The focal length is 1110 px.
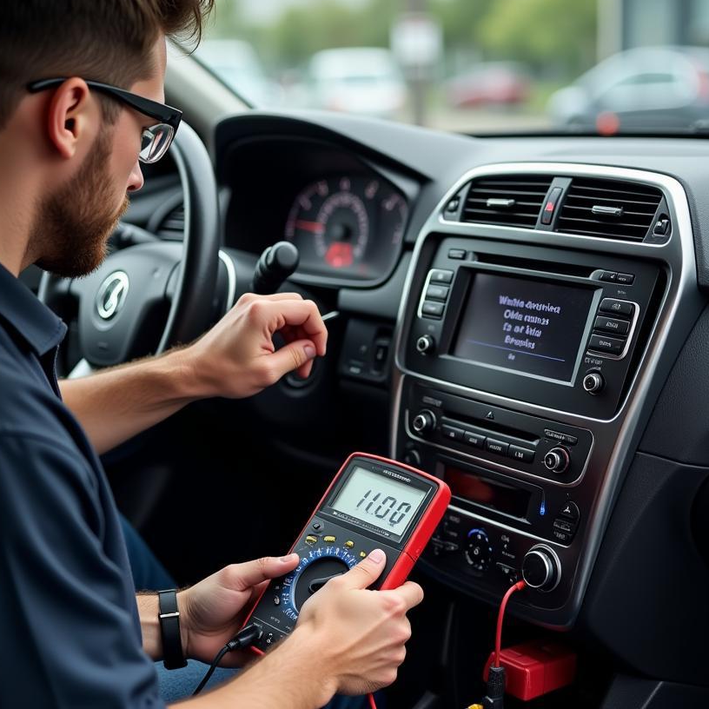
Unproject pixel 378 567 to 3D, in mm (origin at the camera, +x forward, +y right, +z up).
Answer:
(1485, 32, -284)

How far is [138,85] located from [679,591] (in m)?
1.20

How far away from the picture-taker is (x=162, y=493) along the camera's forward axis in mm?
2733

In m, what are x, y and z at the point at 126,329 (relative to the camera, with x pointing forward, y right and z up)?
(2.40, -0.49, 0.05)

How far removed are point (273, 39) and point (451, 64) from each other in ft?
18.3

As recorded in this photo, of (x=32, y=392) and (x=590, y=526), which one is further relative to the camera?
(x=590, y=526)

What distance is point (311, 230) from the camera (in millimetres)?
2782

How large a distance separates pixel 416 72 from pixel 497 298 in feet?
38.5

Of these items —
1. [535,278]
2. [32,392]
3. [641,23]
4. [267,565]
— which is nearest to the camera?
[32,392]

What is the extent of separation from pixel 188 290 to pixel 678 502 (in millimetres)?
1014

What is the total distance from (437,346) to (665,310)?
1.61ft

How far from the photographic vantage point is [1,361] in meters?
1.00

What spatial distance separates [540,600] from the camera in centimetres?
183

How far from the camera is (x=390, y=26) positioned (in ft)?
101

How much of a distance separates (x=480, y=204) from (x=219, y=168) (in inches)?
35.9

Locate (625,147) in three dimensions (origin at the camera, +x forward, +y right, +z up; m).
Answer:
(2.16, 0.52, 0.40)

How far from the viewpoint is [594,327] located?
1816 millimetres

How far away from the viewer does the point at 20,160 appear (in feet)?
3.61

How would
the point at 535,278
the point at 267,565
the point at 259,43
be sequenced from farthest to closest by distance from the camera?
the point at 259,43 > the point at 535,278 > the point at 267,565

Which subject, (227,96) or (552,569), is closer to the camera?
(552,569)

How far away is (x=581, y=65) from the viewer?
26.9 m

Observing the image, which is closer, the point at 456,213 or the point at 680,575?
the point at 680,575

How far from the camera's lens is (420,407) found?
6.92 ft
